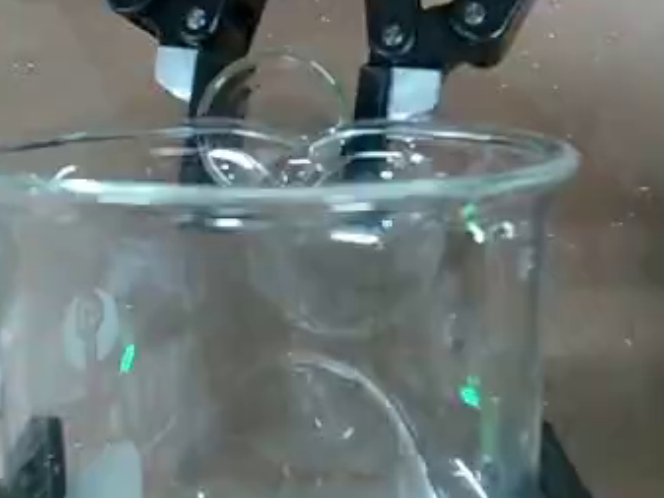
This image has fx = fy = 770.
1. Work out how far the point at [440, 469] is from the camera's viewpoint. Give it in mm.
249 mm.
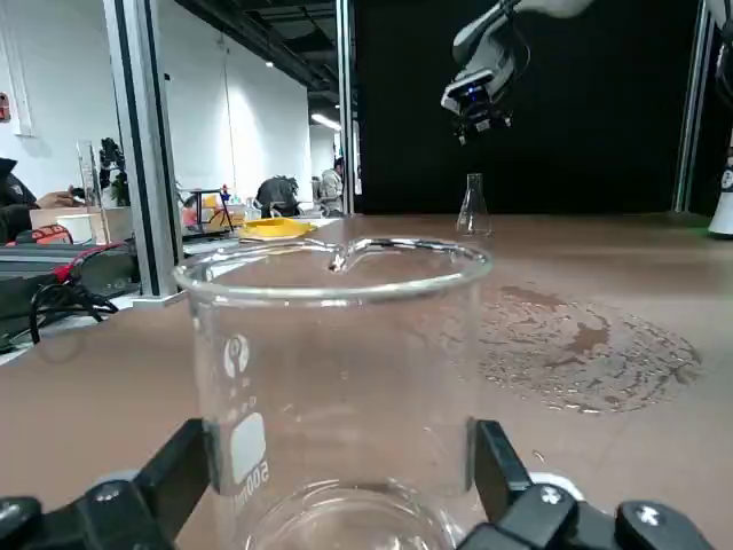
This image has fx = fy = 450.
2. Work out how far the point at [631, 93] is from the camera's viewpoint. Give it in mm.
1473 mm.
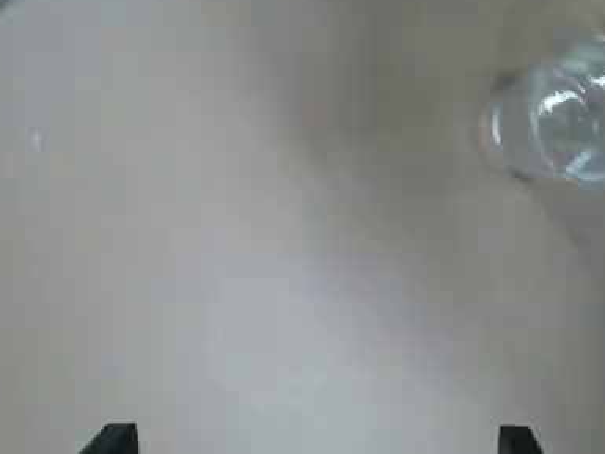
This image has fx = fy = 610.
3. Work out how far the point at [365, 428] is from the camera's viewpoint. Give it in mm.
514 mm.
